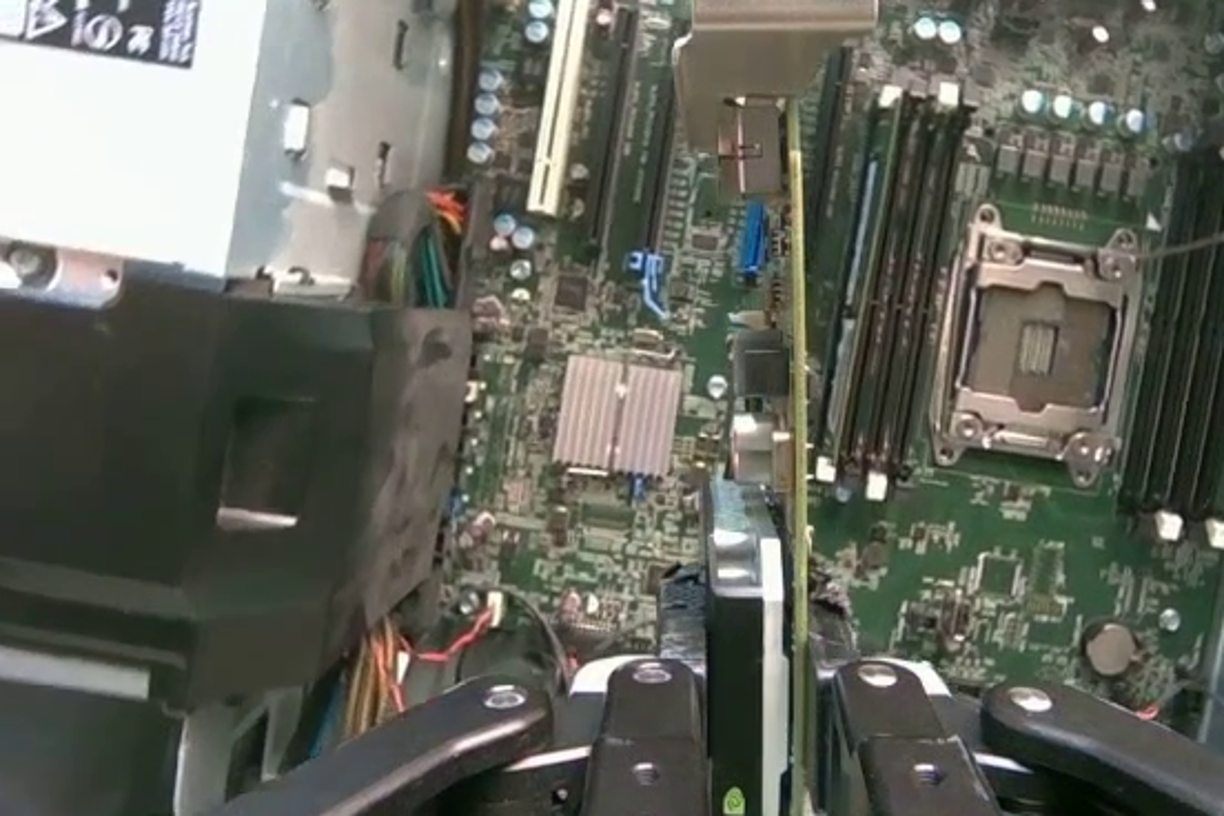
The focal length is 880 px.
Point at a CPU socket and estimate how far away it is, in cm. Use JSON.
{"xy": [1043, 309], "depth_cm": 34.0}
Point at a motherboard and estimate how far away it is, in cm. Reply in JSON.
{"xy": [1043, 136], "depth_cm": 33.9}
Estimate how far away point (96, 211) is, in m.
0.190
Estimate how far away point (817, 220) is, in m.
0.337
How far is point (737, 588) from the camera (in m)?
0.123
